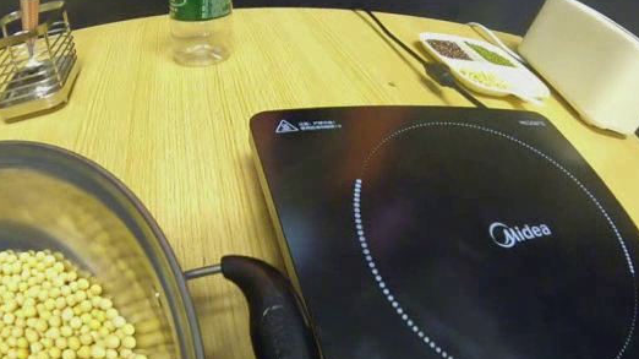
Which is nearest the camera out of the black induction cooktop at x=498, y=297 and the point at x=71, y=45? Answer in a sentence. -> The black induction cooktop at x=498, y=297 and the point at x=71, y=45 differ in depth, and the closer of them is the black induction cooktop at x=498, y=297.
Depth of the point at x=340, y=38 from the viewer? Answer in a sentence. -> Relative to the camera, the point at x=340, y=38 sits at a depth of 461 mm.
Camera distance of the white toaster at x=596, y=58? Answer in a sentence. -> The white toaster at x=596, y=58 is at a depth of 364 mm.
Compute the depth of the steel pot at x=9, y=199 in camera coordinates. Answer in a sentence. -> The distance from the camera to the steel pot at x=9, y=199 is 171 mm.
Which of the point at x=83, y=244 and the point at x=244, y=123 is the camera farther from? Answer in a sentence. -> Checking the point at x=83, y=244 against the point at x=244, y=123, the farther from the camera turns out to be the point at x=244, y=123.
